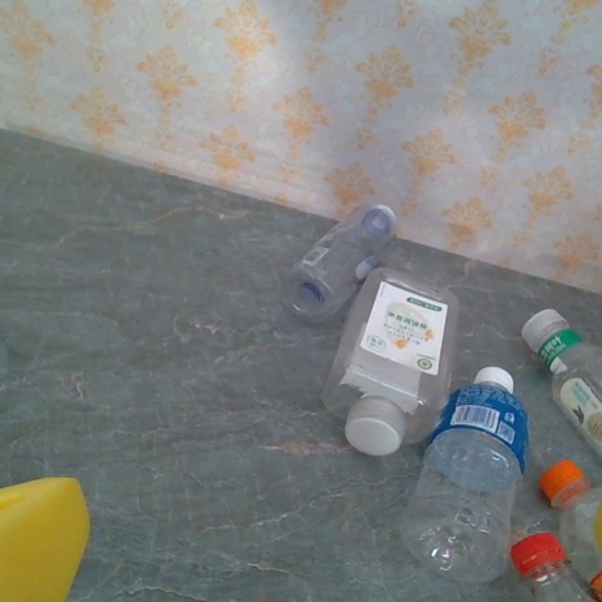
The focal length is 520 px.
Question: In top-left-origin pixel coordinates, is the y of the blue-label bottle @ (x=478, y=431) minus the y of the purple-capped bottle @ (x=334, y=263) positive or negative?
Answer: Positive.

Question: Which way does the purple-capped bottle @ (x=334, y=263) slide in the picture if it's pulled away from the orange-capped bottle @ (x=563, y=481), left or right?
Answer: Left.

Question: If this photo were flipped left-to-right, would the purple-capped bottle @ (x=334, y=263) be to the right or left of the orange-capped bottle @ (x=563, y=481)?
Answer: Right.

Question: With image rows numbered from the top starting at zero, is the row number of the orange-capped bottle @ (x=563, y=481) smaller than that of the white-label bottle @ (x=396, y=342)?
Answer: No.

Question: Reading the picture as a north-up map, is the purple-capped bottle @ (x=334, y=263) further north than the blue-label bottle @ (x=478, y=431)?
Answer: Yes.

